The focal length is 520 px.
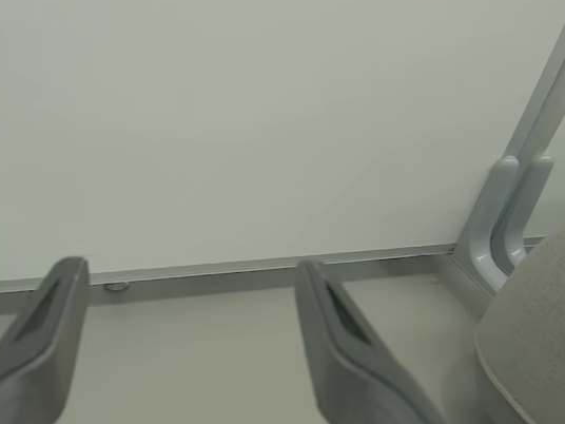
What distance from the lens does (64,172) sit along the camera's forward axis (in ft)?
1.839

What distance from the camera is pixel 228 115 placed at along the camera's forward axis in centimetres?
60.7

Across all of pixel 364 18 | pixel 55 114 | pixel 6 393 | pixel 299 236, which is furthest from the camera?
pixel 299 236

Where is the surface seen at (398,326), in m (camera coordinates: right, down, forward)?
(0.175, 0.175, 0.818)

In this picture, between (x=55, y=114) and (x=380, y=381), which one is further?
(x=55, y=114)

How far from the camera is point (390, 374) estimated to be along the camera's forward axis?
0.265 feet

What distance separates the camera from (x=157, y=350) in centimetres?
67.4

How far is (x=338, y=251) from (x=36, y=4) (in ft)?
1.765

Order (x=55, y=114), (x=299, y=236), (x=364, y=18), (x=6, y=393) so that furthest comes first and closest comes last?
(x=299, y=236)
(x=364, y=18)
(x=55, y=114)
(x=6, y=393)

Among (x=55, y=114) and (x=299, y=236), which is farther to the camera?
(x=299, y=236)

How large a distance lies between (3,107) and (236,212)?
0.321 metres

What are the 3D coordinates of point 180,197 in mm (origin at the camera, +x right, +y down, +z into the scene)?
(-128, -19, 644)

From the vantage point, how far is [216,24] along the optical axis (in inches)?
21.37

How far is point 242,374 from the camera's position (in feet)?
2.198

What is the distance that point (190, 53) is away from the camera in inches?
21.60

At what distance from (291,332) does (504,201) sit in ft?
1.255

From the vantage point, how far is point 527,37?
0.717 metres

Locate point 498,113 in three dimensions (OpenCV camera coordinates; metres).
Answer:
(0.288, -0.133, 0.771)

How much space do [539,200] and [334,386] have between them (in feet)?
3.015

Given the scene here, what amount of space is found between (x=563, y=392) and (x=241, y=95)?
1.455 ft

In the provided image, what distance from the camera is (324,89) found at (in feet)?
2.097

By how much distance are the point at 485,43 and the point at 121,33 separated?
447 mm

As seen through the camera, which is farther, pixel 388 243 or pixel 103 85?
pixel 388 243
